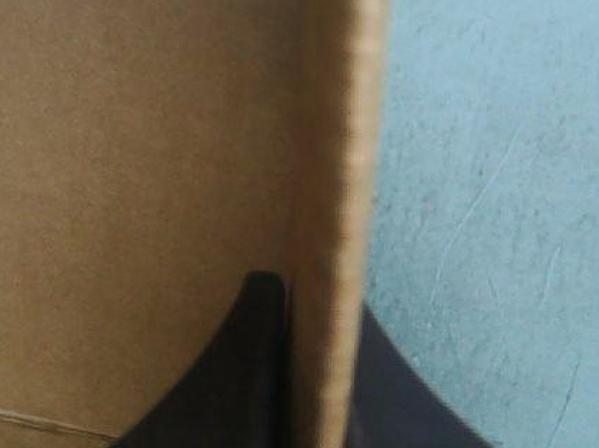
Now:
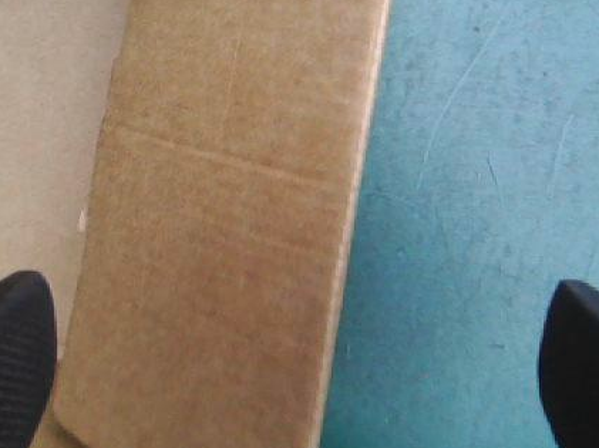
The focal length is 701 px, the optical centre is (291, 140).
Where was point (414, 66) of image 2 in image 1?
[429, 200]
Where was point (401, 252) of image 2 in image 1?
[417, 357]
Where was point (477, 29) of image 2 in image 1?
[481, 173]
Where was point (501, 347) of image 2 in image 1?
[501, 445]
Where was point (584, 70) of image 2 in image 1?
[568, 211]
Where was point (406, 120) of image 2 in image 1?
[422, 244]
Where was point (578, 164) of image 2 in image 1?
[564, 288]
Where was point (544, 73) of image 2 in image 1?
[535, 211]
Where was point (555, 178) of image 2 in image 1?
[546, 299]
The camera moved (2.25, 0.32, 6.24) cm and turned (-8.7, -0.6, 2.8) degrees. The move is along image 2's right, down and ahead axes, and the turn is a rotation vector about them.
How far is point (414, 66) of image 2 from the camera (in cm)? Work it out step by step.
Match in image 1: (429, 200)
Lens distortion: small
With the camera's turn undone = (429, 200) rotated by (8.7, 0.6, -2.8) degrees = (437, 86)
Parallax in x = 437 − 414 = 23 px
Pixels from centre = 437 − 291 = 146 px
Depth = (focal length × move right − pixels from centre × move ahead) ÷ parallax = (701 × 2.25 − 146 × 6.24) ÷ 23 = (1577.25 − 911.04) ÷ 23 = 666.21 ÷ 23 = 29.0 cm
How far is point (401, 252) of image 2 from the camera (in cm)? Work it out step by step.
Match in image 1: (417, 357)
Lens distortion: small
With the camera's turn undone = (417, 357) rotated by (8.7, 0.6, -2.8) degrees = (428, 239)
Parallax in x = 428 − 401 = 27 px
Pixels from centre = 428 − 291 = 137 px
Depth = (focal length × move right − pixels from centre × move ahead) ÷ parallax = (701 × 2.25 − 137 × 6.24) ÷ 27 = (1577.25 − 854.88) ÷ 27 = 722.37 ÷ 27 = 26.8 cm
